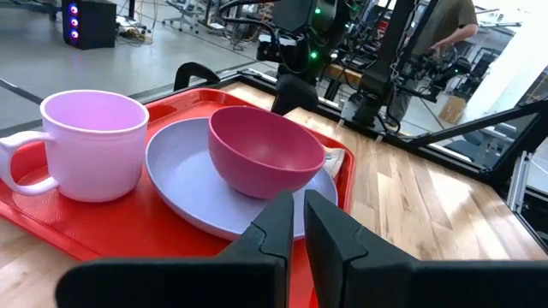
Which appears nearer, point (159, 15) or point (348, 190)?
point (348, 190)

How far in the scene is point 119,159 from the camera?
0.854 ft

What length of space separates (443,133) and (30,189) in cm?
78.3

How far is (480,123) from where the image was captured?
0.665 m

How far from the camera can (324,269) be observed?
8.3cm

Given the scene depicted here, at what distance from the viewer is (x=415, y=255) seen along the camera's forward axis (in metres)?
0.383

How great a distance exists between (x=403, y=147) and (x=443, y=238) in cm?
33.6

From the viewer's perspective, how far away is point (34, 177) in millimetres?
283

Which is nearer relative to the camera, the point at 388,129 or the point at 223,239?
the point at 223,239

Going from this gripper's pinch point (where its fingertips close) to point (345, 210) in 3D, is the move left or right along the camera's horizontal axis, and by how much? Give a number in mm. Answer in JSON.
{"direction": "right", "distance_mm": 86}

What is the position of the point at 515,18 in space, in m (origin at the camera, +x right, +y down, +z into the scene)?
(3.076, -1.782, 3.539)

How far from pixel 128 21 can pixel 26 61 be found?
171.4 centimetres

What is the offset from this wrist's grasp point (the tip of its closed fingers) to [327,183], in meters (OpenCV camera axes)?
(0.066, 0.020, 0.297)

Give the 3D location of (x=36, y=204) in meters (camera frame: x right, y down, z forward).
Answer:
(-0.228, 0.045, 0.261)

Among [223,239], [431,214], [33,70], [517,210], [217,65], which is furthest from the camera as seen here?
[217,65]

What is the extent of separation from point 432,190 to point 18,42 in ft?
11.688

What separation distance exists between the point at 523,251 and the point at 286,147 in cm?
45.8

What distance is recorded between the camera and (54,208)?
0.863 ft

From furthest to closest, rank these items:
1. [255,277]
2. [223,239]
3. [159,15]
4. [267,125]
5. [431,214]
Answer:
[159,15] → [431,214] → [267,125] → [223,239] → [255,277]

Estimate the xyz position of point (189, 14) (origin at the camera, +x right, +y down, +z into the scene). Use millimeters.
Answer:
(-1532, -2531, 4914)

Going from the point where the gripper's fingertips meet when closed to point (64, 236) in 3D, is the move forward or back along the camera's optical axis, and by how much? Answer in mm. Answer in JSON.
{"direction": "forward", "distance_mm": 117}

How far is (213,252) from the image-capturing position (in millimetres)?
280

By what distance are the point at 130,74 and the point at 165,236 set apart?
2927 millimetres

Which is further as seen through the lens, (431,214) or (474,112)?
(474,112)

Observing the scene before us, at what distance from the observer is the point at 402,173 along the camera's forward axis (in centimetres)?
60.2

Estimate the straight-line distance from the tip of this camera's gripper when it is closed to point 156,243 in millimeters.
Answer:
213

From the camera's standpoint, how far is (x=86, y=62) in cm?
267.3
